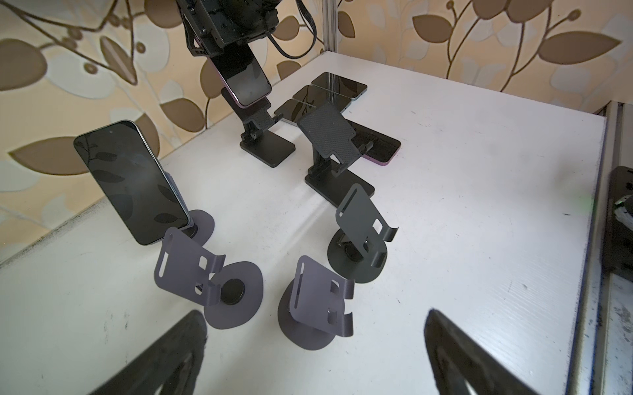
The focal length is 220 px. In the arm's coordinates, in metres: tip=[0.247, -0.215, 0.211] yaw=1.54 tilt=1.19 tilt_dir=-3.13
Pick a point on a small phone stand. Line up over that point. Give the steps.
Small phone stand: at (313, 320)
Going straight down, the gripper lands at: (333, 373)
Offset right in the image ≈ -0.014 m
Offset up in the image ≈ 0.034 m
Image right, in the arm's axes = (cos(yaw), sin(yaw)) = (cos(1.54), sin(1.54)) = (0.031, 1.000)
Image up, in the arm's axes = (-sin(yaw), cos(yaw)) = (-1.000, 0.031)
Move = offset right × image right + offset up × image up = -0.014 × (0.031, 1.000) + 0.034 × (-1.000, 0.031) = (-0.034, -0.013) m
Target = tip + move = (0.247, -0.215) + (-0.034, -0.013) = (0.213, -0.228) m
Distance to move = √((-0.034)² + (-0.013)²) = 0.036 m
Lined up before the move (within 0.02 m)? 0.036 ≥ 0.02, so no
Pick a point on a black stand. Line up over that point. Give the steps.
Black stand: at (269, 147)
Going straight down, the gripper lands at: (333, 373)
Offset right in the image ≈ -0.113 m
Offset up in the image ≈ 0.366 m
Image right, in the arm's axes = (cos(yaw), sin(yaw)) = (cos(1.54), sin(1.54)) = (0.031, 1.000)
Image up, in the arm's axes = (-sin(yaw), cos(yaw)) = (-1.000, 0.031)
Move = offset right × image right + offset up × image up = -0.113 × (0.031, 1.000) + 0.366 × (-1.000, 0.031) = (-0.370, -0.102) m
Target = tip + move = (0.247, -0.215) + (-0.370, -0.102) = (-0.123, -0.317) m
Distance to move = √((-0.370)² + (-0.102)²) = 0.384 m
Lined up before the move (within 0.02 m)? 0.384 ≥ 0.02, so no
